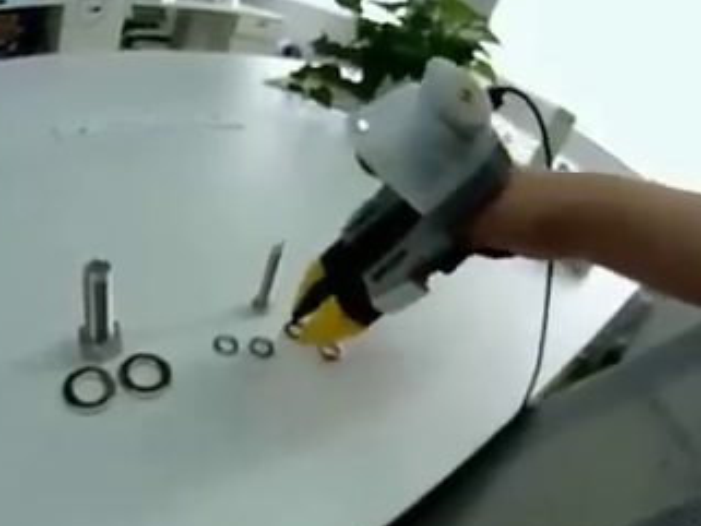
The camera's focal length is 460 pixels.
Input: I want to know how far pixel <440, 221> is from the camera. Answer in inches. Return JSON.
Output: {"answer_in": 10.1}
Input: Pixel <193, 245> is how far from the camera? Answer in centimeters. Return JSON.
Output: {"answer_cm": 41.0}
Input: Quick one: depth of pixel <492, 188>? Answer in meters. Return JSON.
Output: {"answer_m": 0.250}
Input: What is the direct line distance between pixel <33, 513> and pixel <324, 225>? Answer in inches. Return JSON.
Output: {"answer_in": 16.2}
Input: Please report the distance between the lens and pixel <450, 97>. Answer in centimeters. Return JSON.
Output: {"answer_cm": 21.0}
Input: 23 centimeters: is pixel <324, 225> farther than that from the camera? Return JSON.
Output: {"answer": true}
